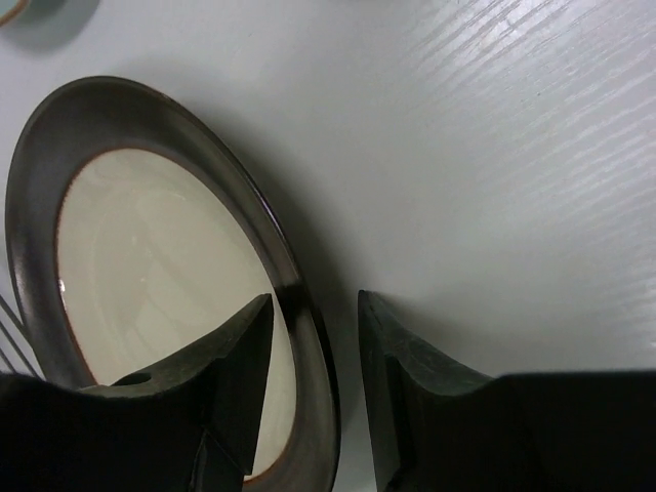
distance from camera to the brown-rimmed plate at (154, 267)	19.7 centimetres.
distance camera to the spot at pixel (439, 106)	12.2 centimetres.
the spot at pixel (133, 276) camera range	20.7 centimetres.
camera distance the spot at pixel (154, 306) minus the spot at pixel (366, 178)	6.6 centimetres.
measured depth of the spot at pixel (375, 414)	9.8 centimetres.
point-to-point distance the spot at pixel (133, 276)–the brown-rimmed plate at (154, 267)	1.8 centimetres.
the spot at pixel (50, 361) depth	24.5 centimetres.
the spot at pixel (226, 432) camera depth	8.1 centimetres.
